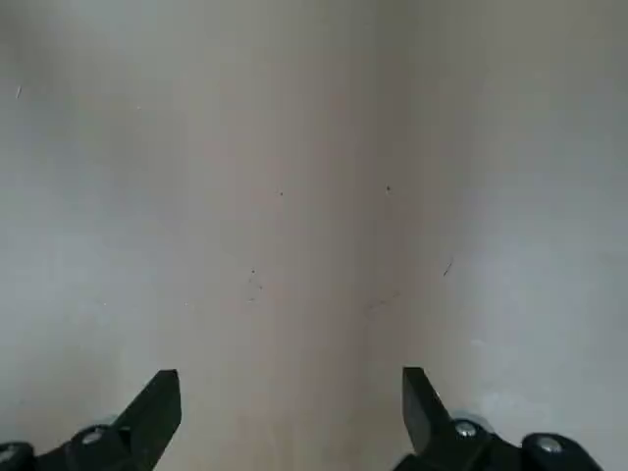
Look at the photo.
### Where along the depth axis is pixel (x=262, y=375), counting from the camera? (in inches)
15.3 in

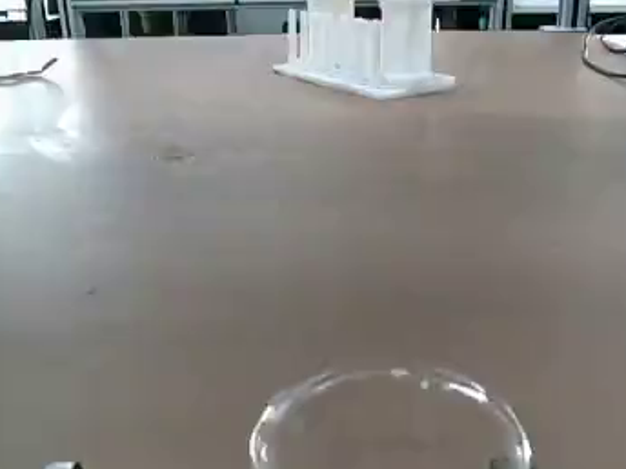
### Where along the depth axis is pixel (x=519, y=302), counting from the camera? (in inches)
11.5 in

